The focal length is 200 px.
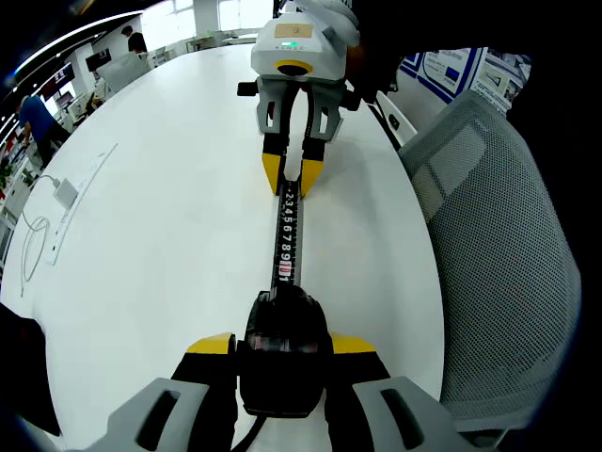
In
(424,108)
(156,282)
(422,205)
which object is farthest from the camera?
(424,108)

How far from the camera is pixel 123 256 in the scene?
7.06 inches

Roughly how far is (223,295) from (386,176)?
260mm

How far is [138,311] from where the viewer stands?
0.15 m

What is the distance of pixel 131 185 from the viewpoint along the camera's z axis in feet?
0.75

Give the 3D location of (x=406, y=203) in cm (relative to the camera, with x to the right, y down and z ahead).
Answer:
(15.8, -4.8, 23.5)

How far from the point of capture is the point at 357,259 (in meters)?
0.20

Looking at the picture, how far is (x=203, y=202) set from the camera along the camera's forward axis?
217 millimetres

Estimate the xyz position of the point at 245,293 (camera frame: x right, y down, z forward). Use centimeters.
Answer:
(-4.1, 4.9, 17.4)

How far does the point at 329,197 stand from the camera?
9.01 inches

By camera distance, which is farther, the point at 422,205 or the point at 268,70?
the point at 422,205

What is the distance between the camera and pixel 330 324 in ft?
0.54

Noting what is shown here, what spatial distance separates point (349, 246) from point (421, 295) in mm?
102

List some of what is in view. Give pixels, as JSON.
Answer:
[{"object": "grey mesh chair", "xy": [498, 236]}]

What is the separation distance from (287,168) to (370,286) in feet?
0.57

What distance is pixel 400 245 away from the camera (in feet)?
0.67

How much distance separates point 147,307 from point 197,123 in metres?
0.32
